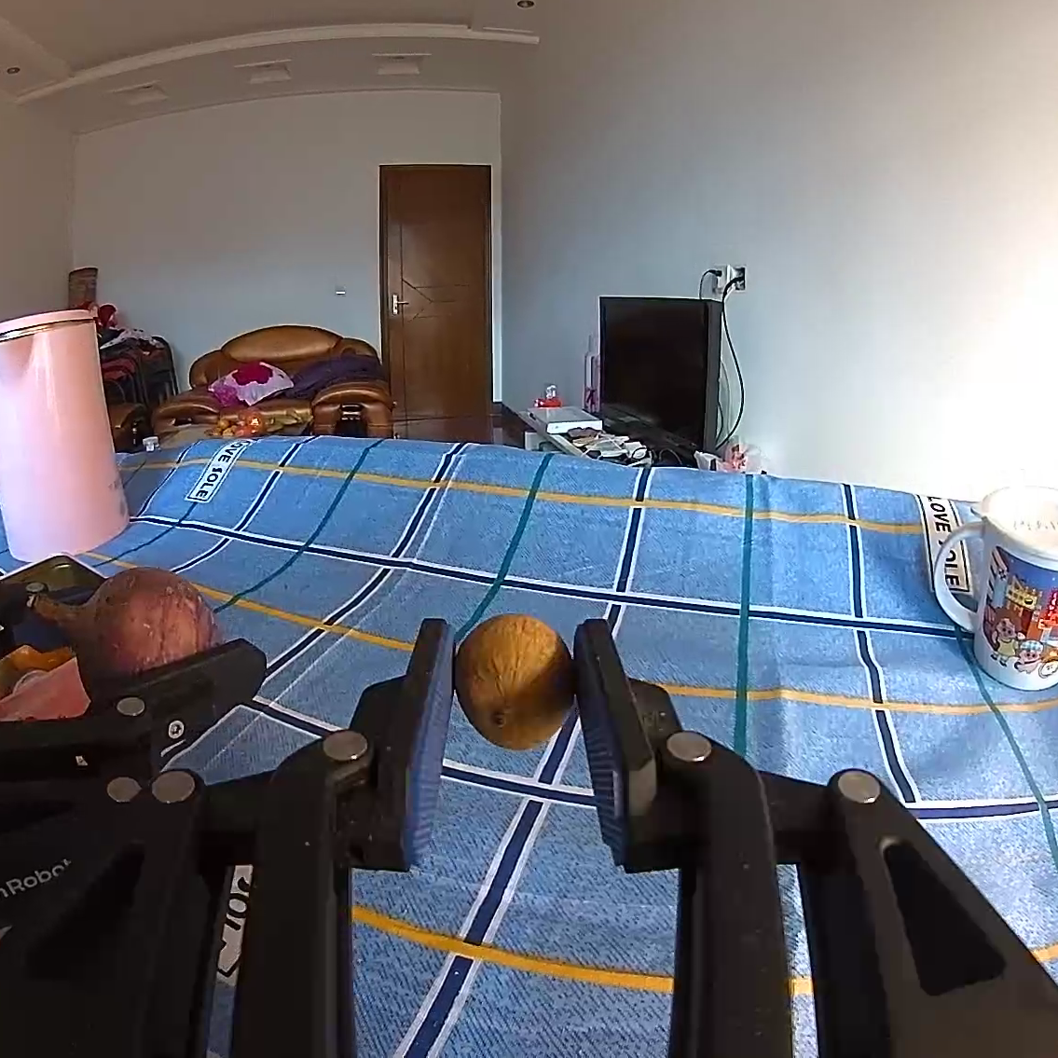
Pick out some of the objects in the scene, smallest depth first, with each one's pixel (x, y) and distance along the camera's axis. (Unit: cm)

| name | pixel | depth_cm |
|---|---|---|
| black television | [660, 357] | 176.0 |
| pink and white pillow | [248, 384] | 327.4 |
| brown leather armchair | [291, 349] | 366.4 |
| brown wooden door | [435, 220] | 414.3 |

